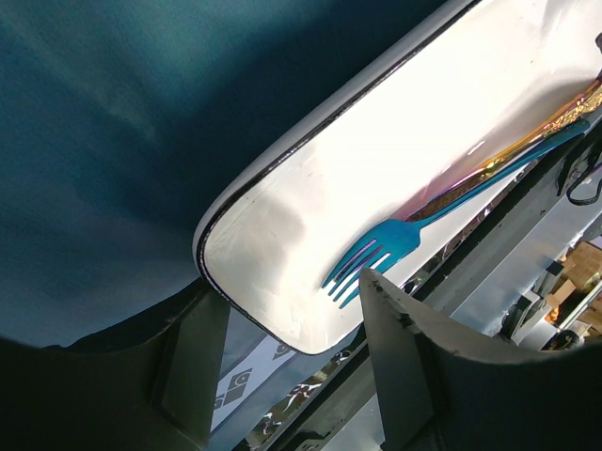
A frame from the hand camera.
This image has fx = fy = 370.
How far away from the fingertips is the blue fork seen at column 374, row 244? 0.066m.
